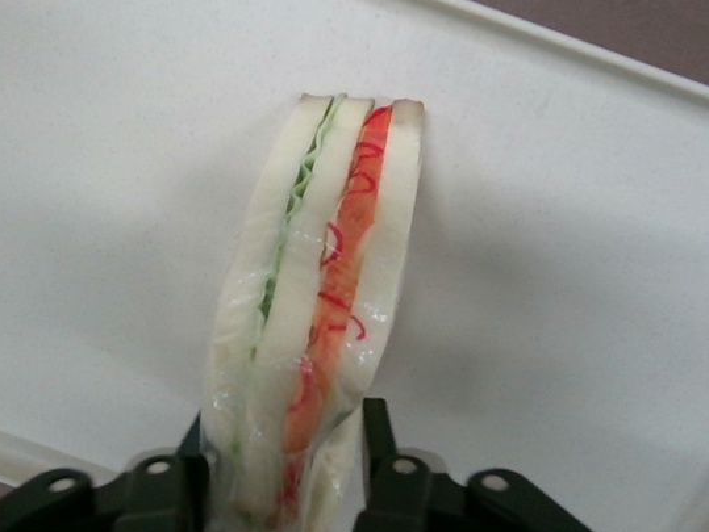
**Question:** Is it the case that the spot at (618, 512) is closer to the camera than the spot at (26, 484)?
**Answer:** No

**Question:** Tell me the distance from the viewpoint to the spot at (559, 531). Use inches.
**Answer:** Roughly 3.7 inches

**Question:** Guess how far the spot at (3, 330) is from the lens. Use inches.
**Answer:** Roughly 9.1 inches

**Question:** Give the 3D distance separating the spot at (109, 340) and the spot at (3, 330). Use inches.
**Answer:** Roughly 2.1 inches

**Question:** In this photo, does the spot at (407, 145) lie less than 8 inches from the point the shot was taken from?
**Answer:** Yes

